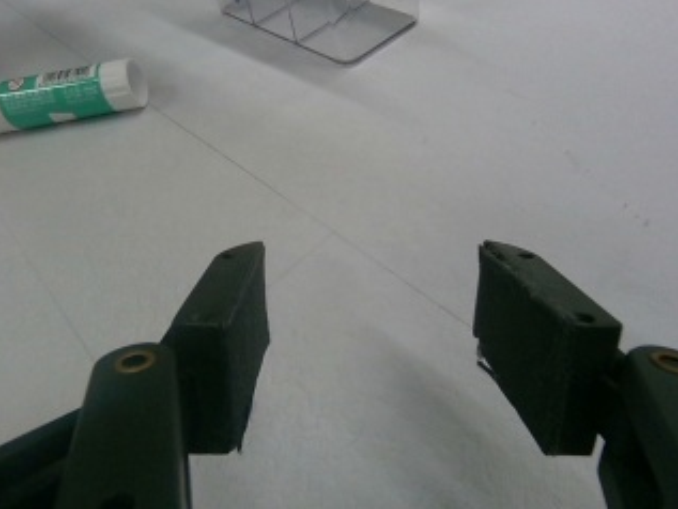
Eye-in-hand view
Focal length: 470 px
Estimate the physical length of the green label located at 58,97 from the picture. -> 55mm.
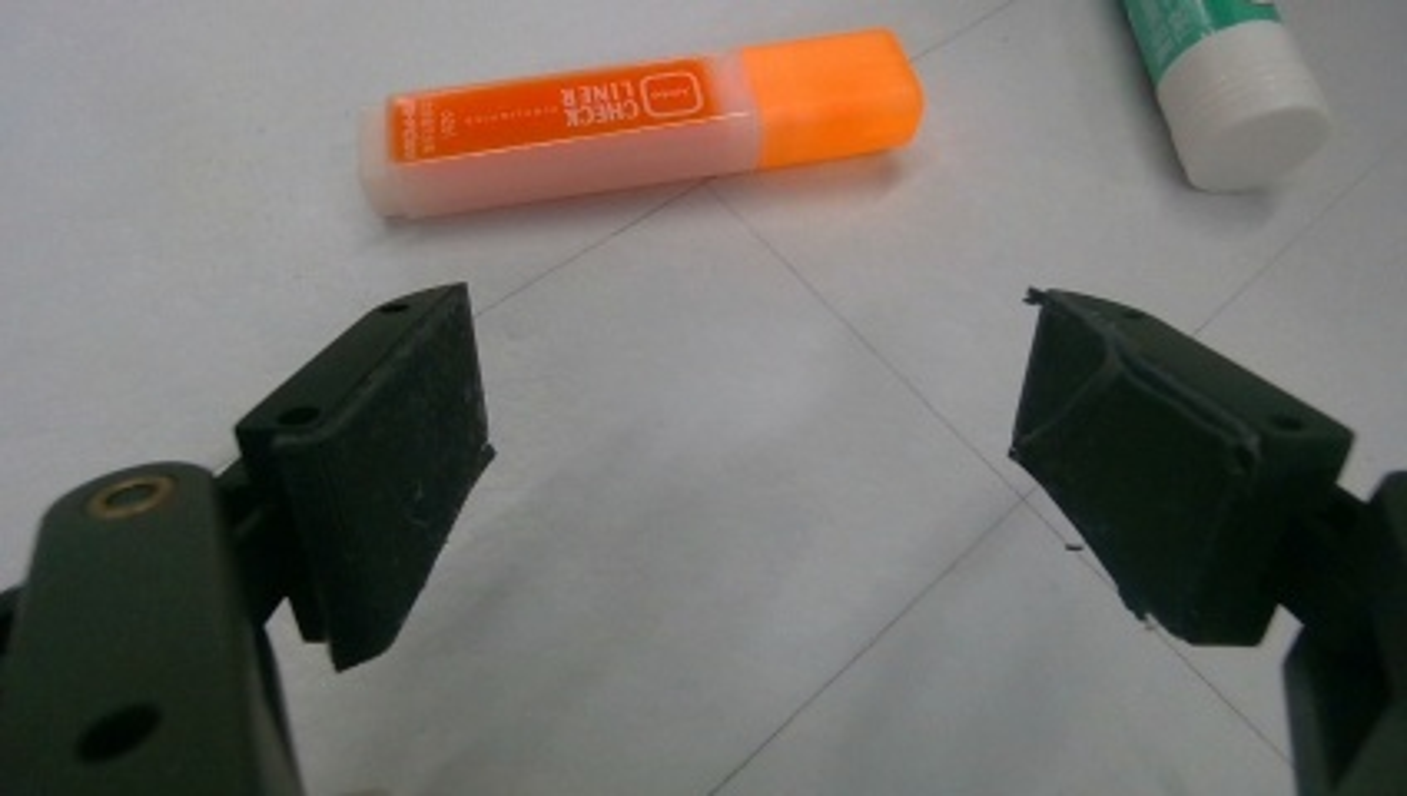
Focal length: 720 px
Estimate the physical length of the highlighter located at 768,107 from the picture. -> 113mm.
